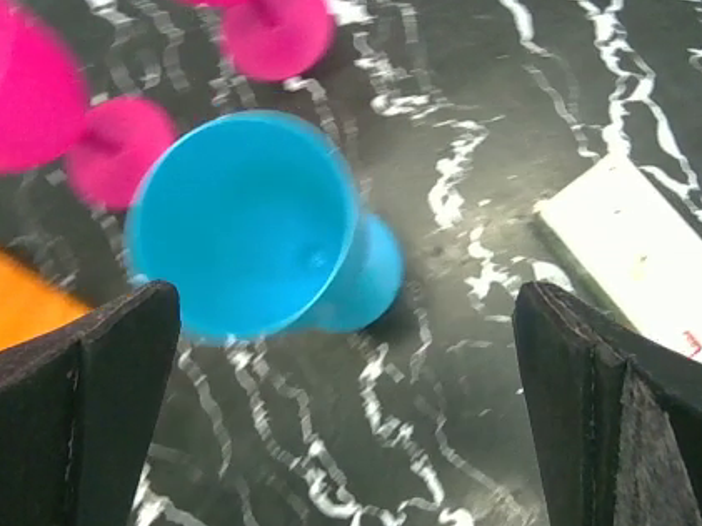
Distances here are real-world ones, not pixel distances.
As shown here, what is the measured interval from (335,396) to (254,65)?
213 mm

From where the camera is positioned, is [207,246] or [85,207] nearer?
[207,246]

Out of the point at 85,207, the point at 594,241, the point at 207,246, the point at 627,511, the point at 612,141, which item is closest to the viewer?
the point at 627,511

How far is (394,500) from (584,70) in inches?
10.79

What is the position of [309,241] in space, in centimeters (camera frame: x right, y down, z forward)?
(-2.1, -1.1, 33.7)

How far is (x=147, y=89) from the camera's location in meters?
0.434

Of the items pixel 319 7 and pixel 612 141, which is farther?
pixel 319 7

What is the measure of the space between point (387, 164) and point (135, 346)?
292 millimetres

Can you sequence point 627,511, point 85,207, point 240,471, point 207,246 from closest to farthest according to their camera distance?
point 627,511 → point 207,246 → point 240,471 → point 85,207

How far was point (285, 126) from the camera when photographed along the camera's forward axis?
239 millimetres

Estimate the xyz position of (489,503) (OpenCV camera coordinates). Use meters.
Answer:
(0.077, 0.133, 0.369)

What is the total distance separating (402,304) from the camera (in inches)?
15.30

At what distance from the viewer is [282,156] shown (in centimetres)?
26.6

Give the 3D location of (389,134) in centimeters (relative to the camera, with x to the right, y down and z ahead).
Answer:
(2.4, -7.9, 40.0)

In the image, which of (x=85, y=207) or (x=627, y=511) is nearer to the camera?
(x=627, y=511)

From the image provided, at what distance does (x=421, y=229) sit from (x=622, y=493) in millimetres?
305

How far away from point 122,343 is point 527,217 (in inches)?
11.88

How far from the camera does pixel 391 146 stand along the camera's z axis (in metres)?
0.399

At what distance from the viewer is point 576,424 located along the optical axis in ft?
0.353

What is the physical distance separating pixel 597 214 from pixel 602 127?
69mm

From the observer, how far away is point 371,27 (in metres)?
0.409

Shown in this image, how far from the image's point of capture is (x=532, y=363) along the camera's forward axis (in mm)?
134

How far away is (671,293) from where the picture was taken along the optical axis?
32.7cm
